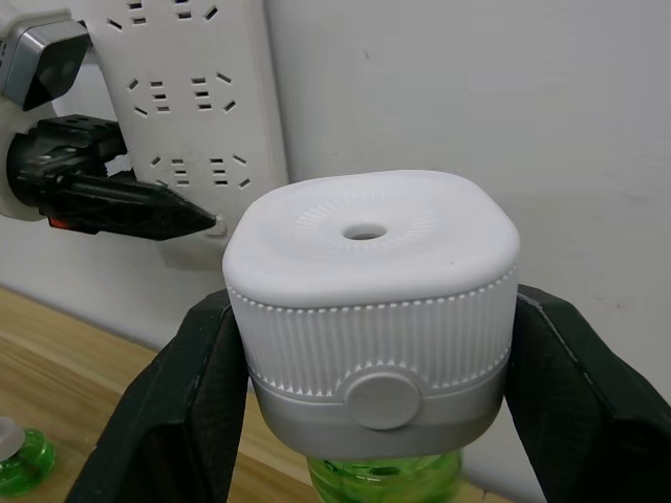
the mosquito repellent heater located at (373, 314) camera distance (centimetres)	6
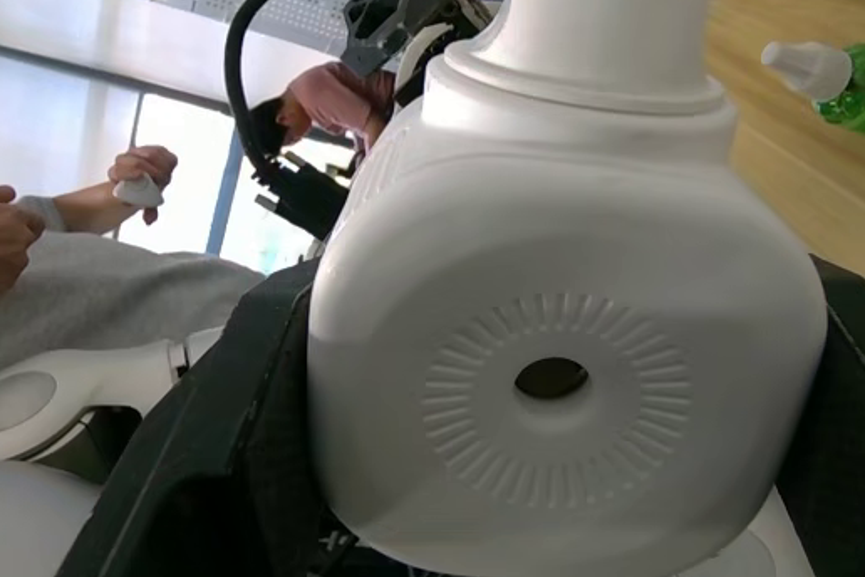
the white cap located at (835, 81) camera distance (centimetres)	31
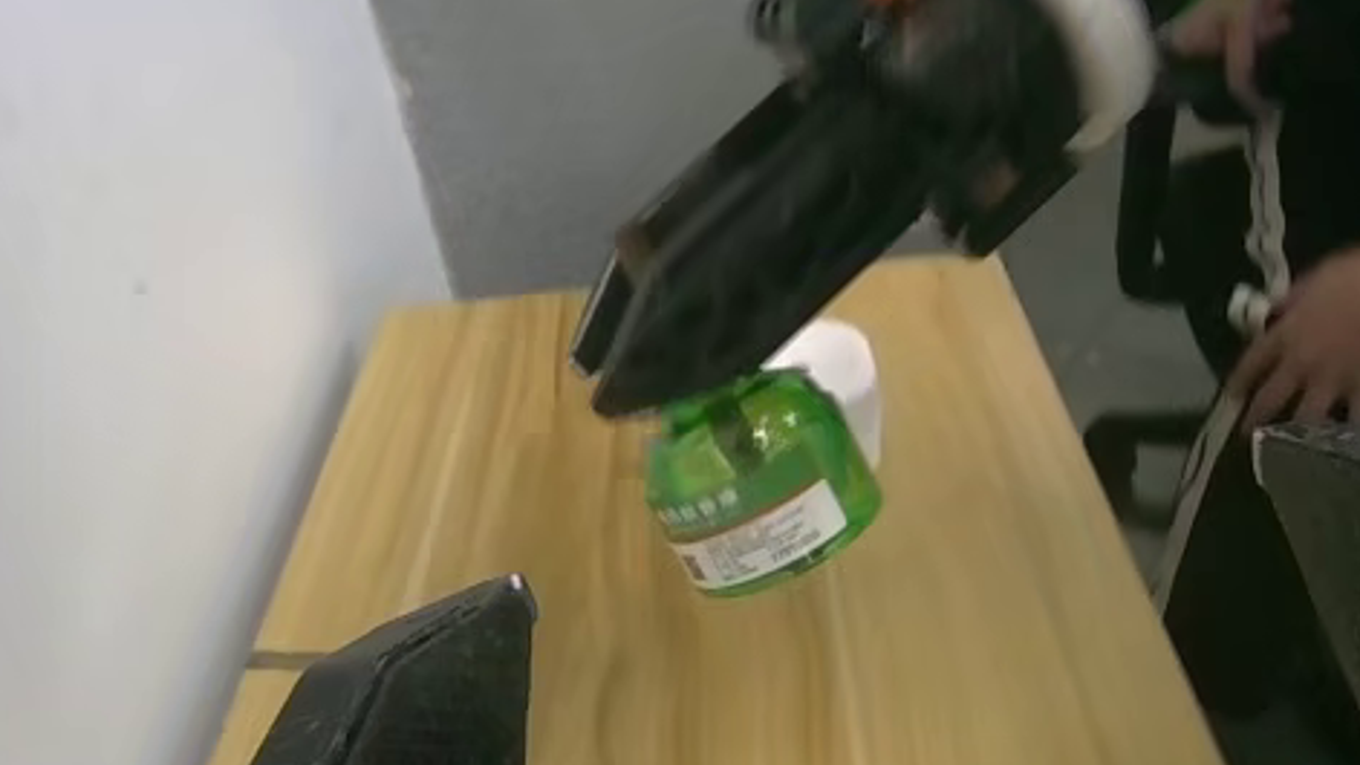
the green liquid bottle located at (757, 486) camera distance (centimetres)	22
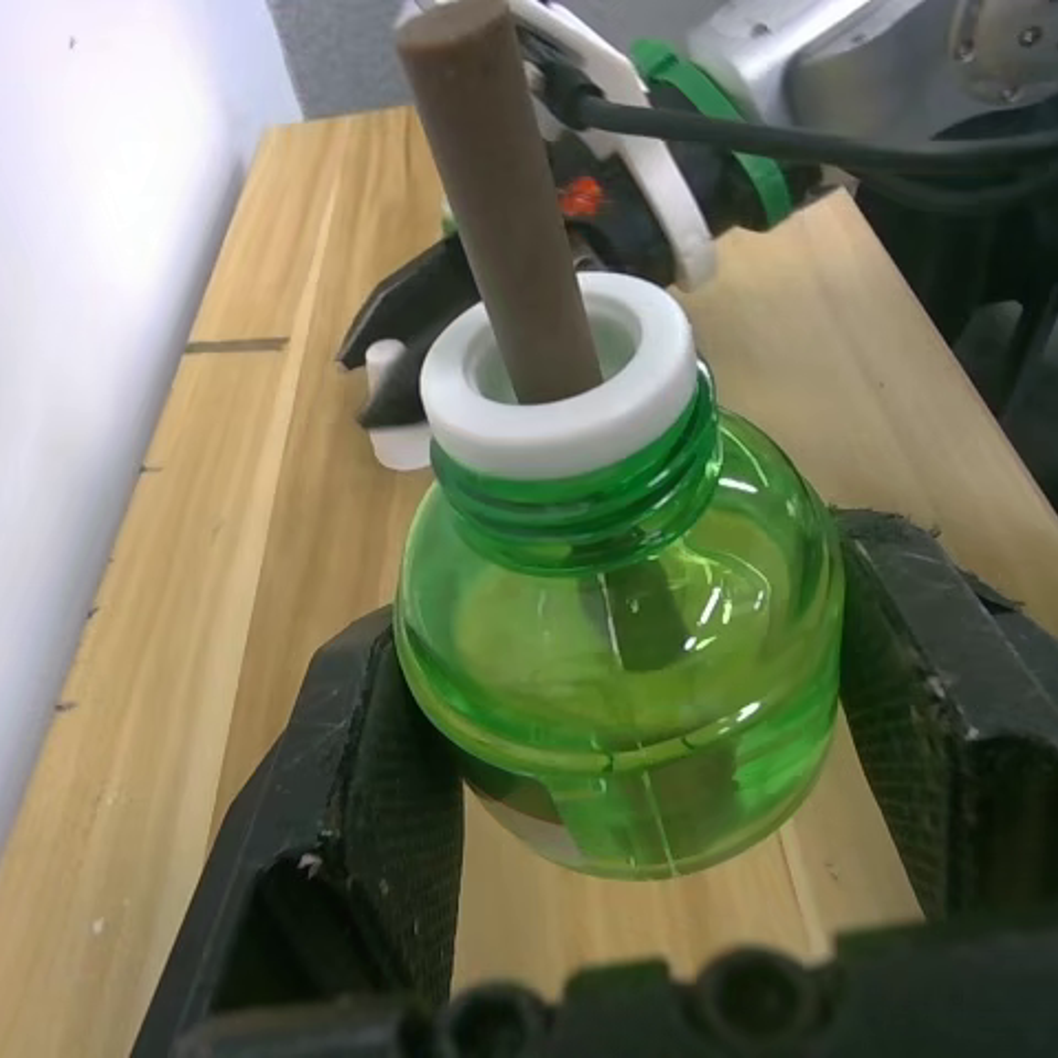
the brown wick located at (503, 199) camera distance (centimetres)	6
